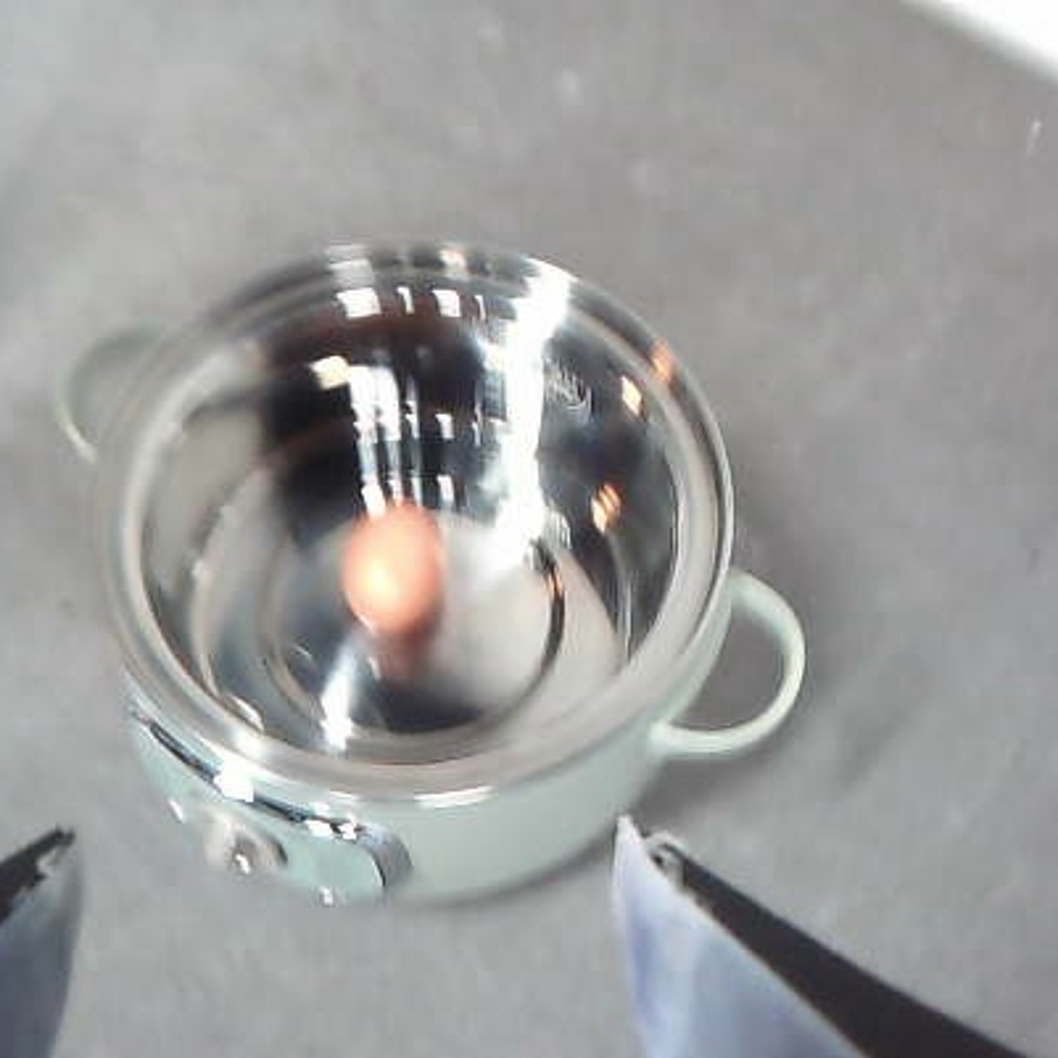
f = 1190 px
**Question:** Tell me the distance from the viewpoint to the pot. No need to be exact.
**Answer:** It's roughly 39 cm from the lens.

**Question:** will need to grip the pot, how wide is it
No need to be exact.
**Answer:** Best guess: 23 cm.

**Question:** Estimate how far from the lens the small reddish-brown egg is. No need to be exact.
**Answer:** 48 cm, roughly.

